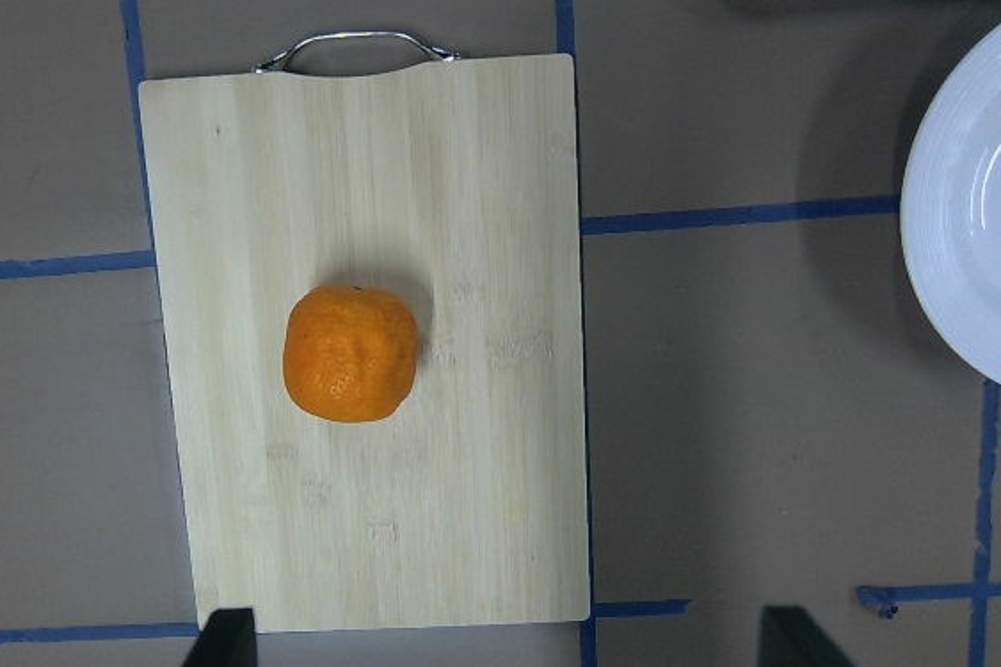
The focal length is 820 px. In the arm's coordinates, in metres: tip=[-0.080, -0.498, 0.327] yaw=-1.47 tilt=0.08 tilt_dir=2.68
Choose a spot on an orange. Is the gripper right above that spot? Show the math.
Orange: at (352, 354)
Where the gripper would land: (481, 337)
Offset right in the image ~ -0.065 m
Offset up in the image ~ 0.003 m
Image right, in the arm's axes = (cos(yaw), sin(yaw)) = (cos(-1.47), sin(-1.47)) = (0.101, -0.995)
Image up, in the arm's axes = (-sin(yaw), cos(yaw)) = (0.995, 0.101)
Move = offset right * image right + offset up * image up = -0.065 * (0.101, -0.995) + 0.003 * (0.995, 0.101) = (-0.004, 0.065) m
Goal = tip + move = (-0.080, -0.498) + (-0.004, 0.065) = (-0.084, -0.433) m
Distance to move = sqrt((-0.004)**2 + 0.065**2) = 0.065 m
Lined up (within 0.02 m)? 0.065 >= 0.02, so no
